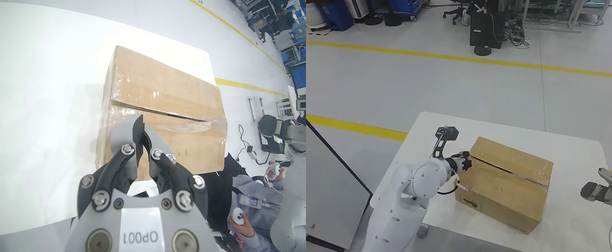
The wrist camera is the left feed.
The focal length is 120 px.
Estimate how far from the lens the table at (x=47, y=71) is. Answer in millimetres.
280
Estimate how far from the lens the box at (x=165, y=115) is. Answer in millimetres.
220
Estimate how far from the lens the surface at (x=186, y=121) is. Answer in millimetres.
242
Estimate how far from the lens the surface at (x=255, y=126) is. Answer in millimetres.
2297
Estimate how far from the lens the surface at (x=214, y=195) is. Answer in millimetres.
683
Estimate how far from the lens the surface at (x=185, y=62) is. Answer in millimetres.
538
